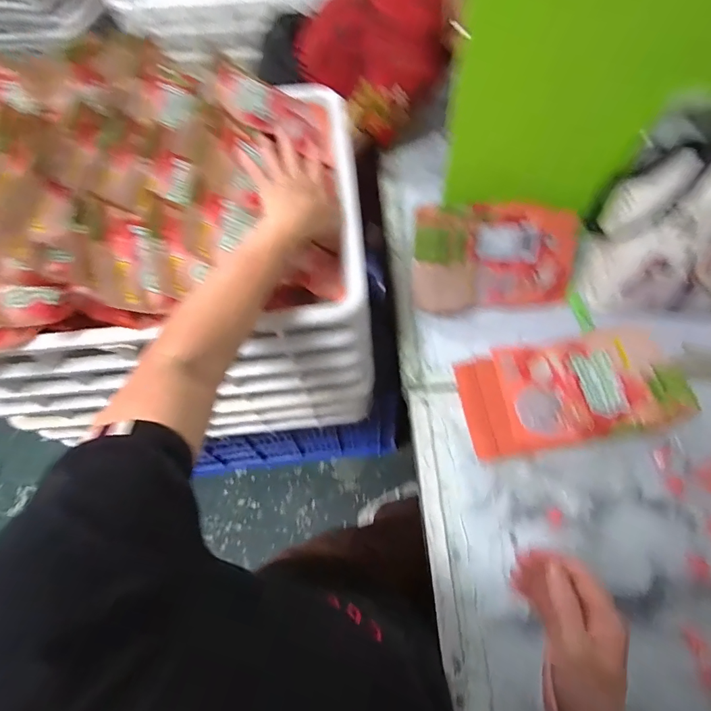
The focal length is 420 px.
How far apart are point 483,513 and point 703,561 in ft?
0.879

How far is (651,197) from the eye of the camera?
0.555 metres

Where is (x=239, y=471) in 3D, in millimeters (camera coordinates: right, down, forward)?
(-339, 340, 1262)

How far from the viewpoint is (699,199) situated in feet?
1.709

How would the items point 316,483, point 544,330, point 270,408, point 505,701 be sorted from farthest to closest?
1. point 316,483
2. point 270,408
3. point 544,330
4. point 505,701

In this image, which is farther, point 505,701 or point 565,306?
point 565,306

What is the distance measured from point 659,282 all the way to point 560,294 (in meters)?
0.146

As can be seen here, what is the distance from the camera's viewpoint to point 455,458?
2.009 feet

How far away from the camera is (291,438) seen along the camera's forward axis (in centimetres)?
113.7

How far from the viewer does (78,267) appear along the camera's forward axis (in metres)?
0.441

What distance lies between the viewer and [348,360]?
63.6 cm

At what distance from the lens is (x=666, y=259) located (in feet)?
1.938

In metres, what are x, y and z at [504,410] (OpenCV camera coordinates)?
(0.216, 0.080, 0.605)

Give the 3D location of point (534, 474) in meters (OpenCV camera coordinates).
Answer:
(0.250, 0.165, 0.585)

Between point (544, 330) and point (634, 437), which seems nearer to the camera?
point (634, 437)

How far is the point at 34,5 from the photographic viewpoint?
149.1 cm

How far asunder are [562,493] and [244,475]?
0.933m

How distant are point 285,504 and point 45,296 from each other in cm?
90.2

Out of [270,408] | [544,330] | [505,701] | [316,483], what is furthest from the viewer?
[316,483]

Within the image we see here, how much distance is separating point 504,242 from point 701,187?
0.258 meters

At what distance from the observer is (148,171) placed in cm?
53.2

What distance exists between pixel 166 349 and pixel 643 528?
0.628 metres

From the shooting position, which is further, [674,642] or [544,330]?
[544,330]
